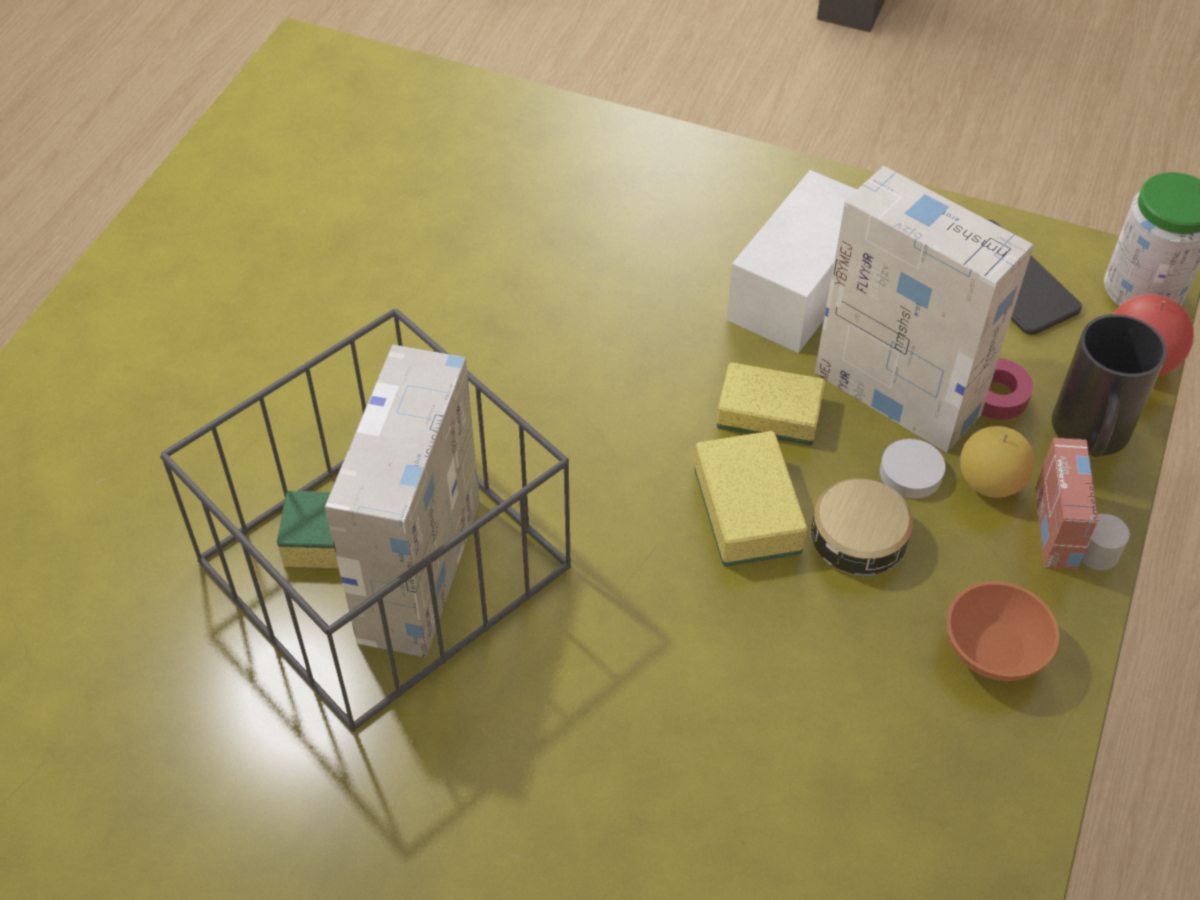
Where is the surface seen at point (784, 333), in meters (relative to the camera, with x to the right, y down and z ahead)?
(0.178, -0.112, 1.495)

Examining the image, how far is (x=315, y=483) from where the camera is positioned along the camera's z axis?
1397 millimetres

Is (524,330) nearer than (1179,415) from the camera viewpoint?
Yes

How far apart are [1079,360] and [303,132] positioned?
2.825ft

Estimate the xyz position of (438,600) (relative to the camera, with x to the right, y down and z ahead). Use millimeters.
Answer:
(-135, 126, 1298)

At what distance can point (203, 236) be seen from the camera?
1.600m

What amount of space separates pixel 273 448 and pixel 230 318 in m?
0.257

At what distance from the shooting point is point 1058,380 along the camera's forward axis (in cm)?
148.4

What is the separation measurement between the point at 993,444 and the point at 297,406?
63.9 centimetres

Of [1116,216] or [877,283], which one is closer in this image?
[877,283]

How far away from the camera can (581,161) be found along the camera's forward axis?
5.490ft

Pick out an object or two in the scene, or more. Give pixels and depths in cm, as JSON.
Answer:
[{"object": "sponge", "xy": [749, 499], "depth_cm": 134.8}, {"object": "box", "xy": [790, 265], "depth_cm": 146.7}]

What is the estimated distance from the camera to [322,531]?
1327mm

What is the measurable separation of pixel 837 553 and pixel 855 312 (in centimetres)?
22.3

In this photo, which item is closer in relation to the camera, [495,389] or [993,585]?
[993,585]

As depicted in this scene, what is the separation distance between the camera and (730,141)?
1.694 metres

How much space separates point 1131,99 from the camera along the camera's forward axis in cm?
279.8

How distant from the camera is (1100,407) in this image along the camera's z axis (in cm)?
137.8
